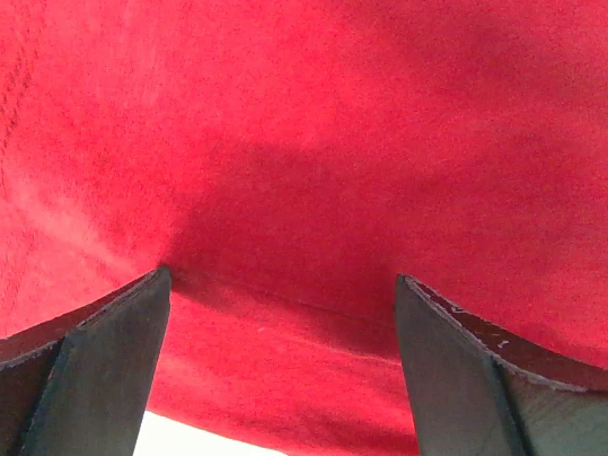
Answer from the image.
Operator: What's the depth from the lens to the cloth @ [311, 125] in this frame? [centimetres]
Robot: approx. 13.9 centimeters
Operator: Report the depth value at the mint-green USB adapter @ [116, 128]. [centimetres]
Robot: can't see any mint-green USB adapter
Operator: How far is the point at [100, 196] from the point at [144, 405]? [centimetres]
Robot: approx. 7.1 centimeters
